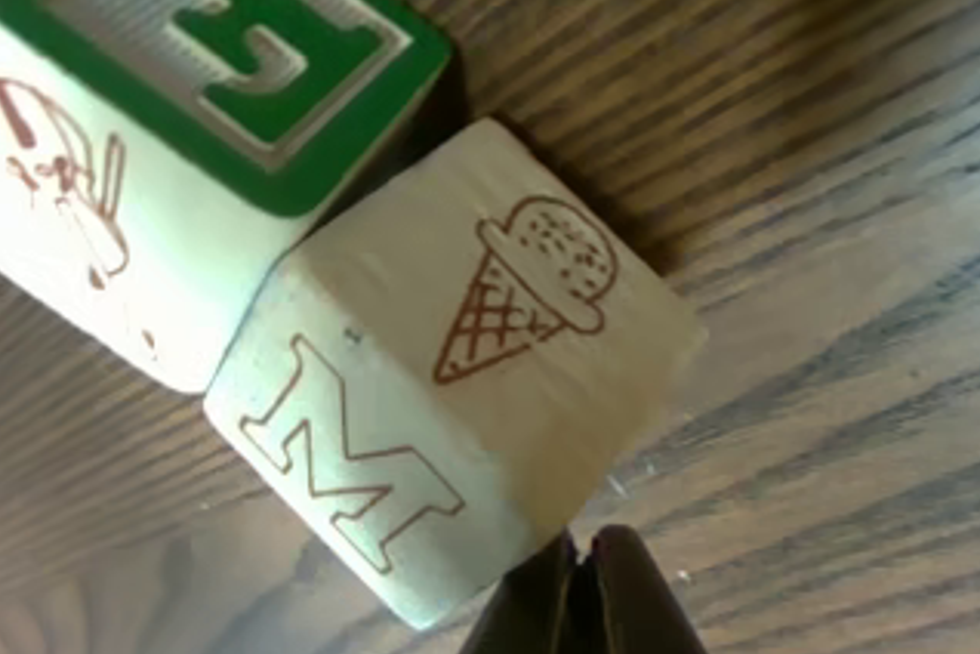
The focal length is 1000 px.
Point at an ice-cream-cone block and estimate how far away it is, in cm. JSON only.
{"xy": [466, 343], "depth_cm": 8.4}
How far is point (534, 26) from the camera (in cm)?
9.4
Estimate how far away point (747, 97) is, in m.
0.091
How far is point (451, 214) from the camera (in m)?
0.090
